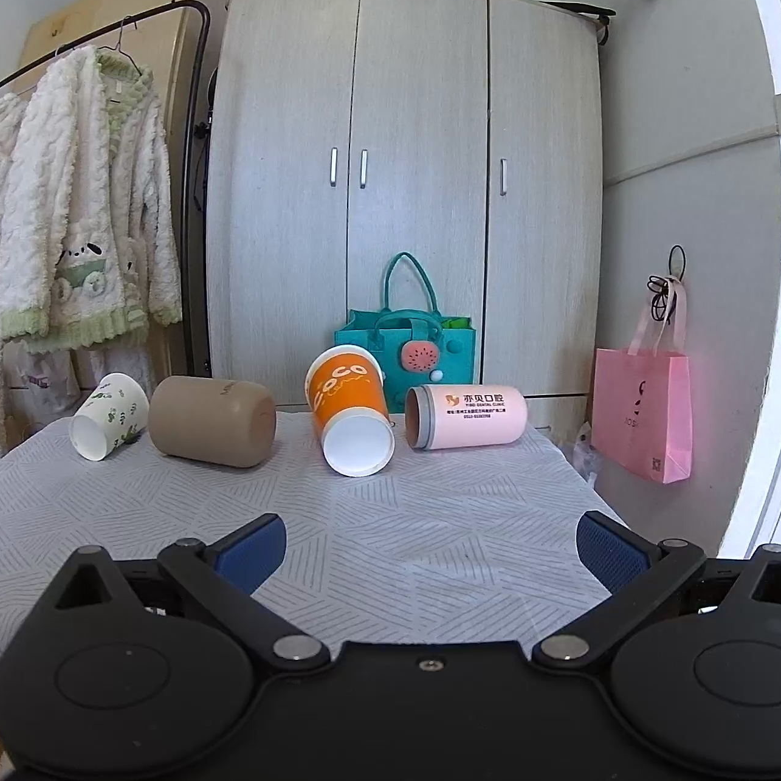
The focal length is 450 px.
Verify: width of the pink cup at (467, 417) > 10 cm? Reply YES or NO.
NO
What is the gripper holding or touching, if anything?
The gripper isn't holding anything; its jaws are open and empty.
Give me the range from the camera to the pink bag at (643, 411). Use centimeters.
From the viewpoint of this photo, the pink bag at (643, 411) is 91.1 cm away.
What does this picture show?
A black gripper faces a patterned, cloth-covered surface with several cups and cup-like containers lying on their sides, with a pale wardrobe, hanging fluffy clothes and green and pink bags around it.
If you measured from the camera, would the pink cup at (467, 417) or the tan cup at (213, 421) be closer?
Weighing the pink cup at (467, 417) against the tan cup at (213, 421) for camera distance, the nearer is the tan cup.
